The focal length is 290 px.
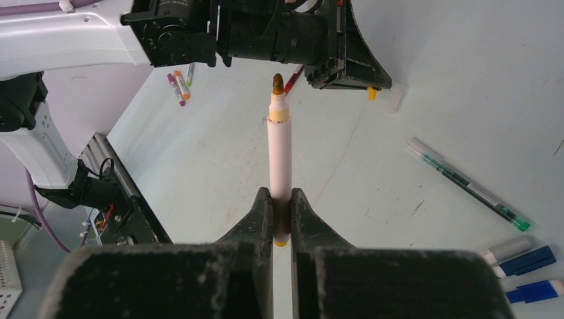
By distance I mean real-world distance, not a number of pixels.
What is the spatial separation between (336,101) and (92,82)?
727 mm

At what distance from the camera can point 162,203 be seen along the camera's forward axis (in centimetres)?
55.7

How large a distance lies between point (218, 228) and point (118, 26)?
306mm

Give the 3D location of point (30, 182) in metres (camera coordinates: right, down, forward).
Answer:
(-0.459, 0.041, 0.512)

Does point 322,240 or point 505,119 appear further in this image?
point 505,119

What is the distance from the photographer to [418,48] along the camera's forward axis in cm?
38.5

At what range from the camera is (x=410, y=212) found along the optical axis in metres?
0.31

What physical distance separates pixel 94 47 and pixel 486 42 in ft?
1.43

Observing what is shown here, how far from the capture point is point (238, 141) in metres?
0.51

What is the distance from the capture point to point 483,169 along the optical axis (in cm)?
29.2

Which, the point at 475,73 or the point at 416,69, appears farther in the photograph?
the point at 416,69

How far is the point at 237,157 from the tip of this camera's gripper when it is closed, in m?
0.35

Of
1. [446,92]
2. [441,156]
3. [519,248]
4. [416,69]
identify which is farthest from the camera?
[416,69]

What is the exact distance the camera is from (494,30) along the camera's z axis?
1.112 feet

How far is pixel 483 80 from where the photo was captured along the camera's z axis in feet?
1.07

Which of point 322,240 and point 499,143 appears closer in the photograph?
point 322,240

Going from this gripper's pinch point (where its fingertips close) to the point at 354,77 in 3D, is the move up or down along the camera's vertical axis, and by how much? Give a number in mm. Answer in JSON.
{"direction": "up", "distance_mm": 114}

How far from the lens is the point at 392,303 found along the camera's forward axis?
0.101 ft

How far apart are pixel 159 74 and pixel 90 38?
1.777 feet

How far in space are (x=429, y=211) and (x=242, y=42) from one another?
0.870 feet

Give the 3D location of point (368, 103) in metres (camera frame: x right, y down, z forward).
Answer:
(0.116, -0.078, 0.394)

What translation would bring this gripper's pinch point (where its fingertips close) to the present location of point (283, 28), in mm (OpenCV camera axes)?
(0, -154, 146)

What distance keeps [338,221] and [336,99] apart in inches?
7.15

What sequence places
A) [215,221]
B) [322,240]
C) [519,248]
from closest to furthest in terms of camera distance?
[322,240] < [519,248] < [215,221]

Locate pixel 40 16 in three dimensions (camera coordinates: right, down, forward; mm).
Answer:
(-232, -136, 269)

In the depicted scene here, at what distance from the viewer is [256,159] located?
0.47m

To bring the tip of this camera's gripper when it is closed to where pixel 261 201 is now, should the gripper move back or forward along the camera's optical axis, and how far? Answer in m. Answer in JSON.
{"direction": "back", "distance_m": 0.028}
